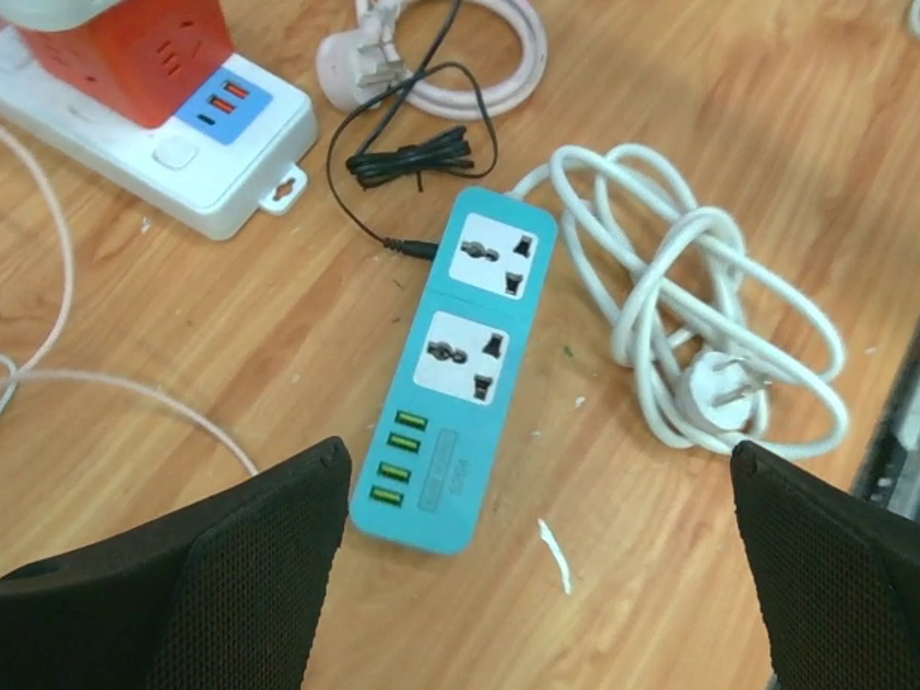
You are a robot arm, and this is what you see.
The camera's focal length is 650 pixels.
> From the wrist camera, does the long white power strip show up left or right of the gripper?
left
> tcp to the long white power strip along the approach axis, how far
6.2 inches
